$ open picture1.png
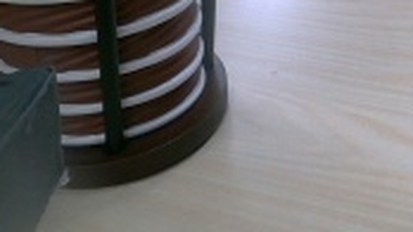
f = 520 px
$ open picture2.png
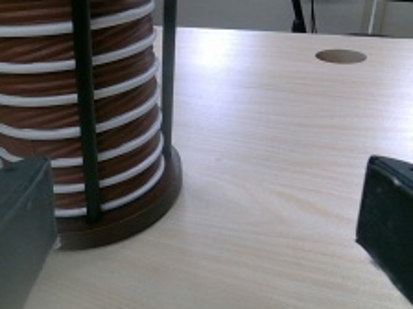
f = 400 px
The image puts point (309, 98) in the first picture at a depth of 23.6 cm.
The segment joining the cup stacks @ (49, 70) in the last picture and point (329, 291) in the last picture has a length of 14.3 cm.
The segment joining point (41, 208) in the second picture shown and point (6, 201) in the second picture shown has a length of 1.4 cm.
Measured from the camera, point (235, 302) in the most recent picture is 16.4 cm away.
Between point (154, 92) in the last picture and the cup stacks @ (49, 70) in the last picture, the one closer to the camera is the cup stacks @ (49, 70) in the last picture.
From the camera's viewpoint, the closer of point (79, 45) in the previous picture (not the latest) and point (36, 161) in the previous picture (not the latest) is point (36, 161) in the previous picture (not the latest).
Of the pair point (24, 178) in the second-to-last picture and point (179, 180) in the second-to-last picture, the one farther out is point (179, 180) in the second-to-last picture.
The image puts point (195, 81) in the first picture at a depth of 21.0 cm.
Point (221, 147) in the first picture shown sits 21.2 cm from the camera.
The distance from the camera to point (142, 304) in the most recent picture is 16.2 cm.
